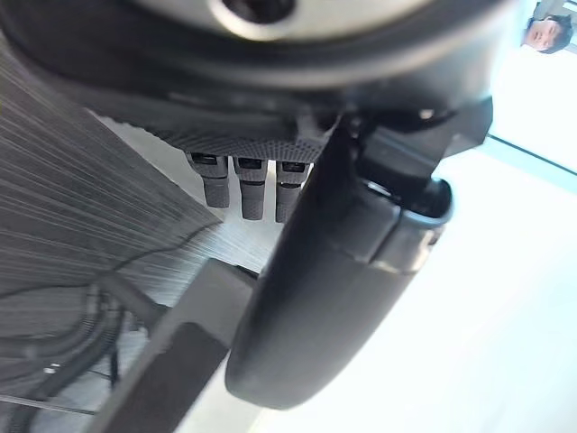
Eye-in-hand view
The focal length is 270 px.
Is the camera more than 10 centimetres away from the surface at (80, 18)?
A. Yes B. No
B
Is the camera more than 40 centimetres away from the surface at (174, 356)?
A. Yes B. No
B
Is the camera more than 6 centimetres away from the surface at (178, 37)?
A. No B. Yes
A
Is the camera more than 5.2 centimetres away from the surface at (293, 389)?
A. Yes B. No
A
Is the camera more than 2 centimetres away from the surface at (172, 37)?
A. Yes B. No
A
